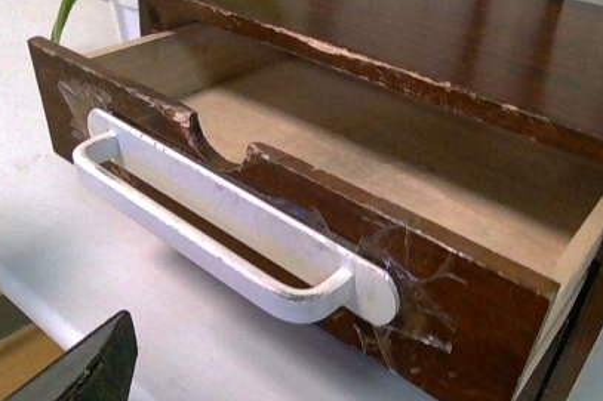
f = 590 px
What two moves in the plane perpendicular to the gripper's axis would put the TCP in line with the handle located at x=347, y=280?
Move 0.2 centimeters to the right and 8.0 centimeters down.
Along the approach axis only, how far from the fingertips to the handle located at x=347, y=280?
Around 11.4 centimeters to go.
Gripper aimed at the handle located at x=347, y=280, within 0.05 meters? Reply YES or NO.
NO
